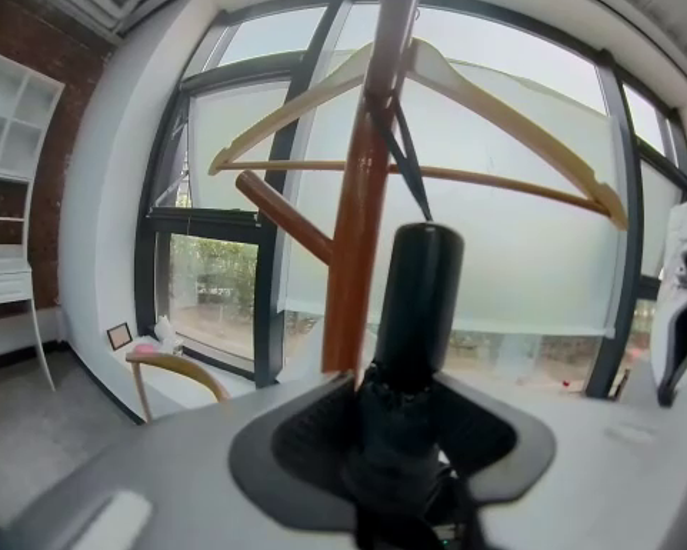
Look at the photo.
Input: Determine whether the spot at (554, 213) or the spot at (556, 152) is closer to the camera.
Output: spot at (556, 152)
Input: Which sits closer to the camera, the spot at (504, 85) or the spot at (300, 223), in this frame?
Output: spot at (300, 223)
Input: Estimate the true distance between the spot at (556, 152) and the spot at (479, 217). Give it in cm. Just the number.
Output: 75.4
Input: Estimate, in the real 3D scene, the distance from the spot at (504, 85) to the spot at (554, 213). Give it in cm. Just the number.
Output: 67.2
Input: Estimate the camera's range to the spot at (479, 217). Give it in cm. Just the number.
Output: 73.7
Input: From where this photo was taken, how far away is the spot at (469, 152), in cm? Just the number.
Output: 71.6
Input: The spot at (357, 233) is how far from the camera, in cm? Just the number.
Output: 14.4
